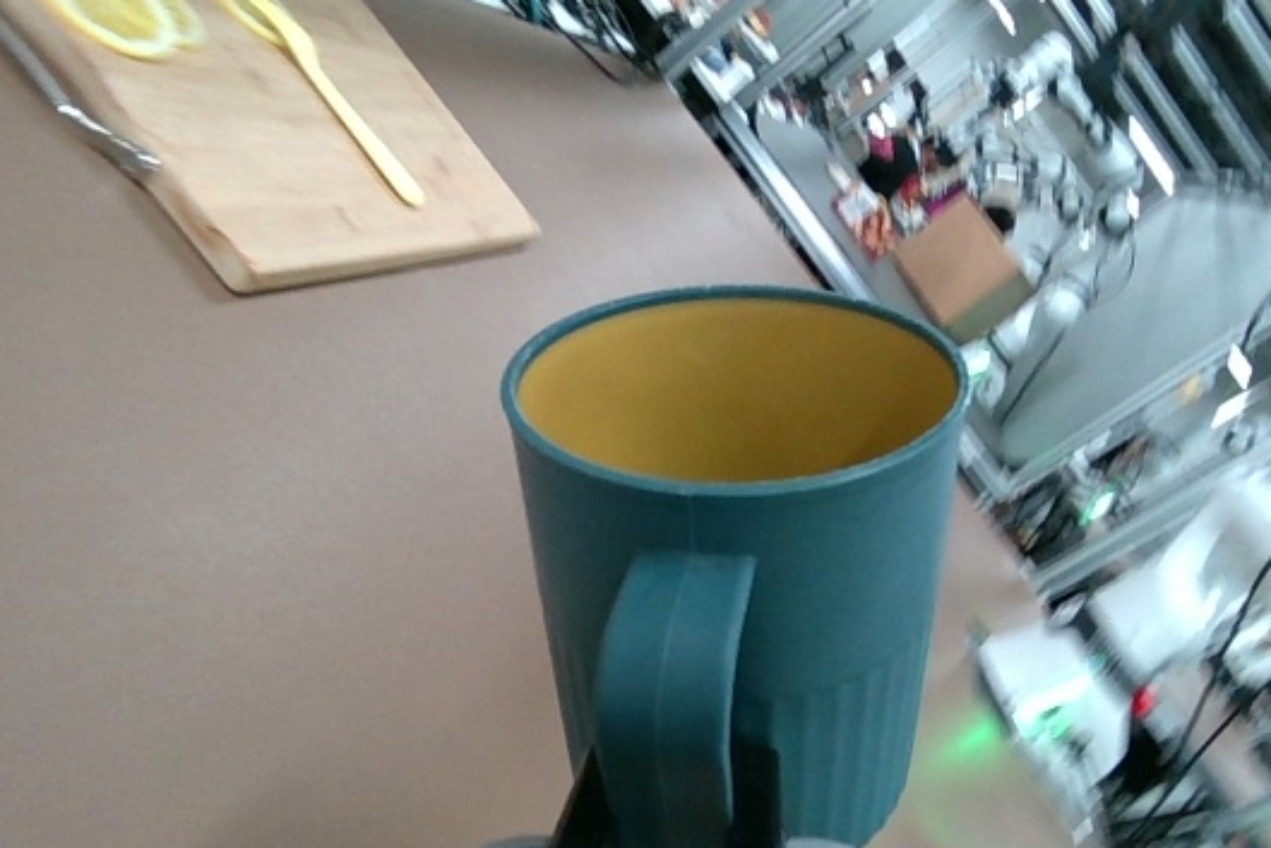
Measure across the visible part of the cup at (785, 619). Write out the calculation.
True span ≈ 6.3 cm
Edges: (554, 663), (934, 592)
Apparent span = √((934 - 554)² + (663 - 592)²) = 387 px
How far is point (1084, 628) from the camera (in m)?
1.033
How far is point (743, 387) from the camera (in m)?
0.187
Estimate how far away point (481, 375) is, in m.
0.553
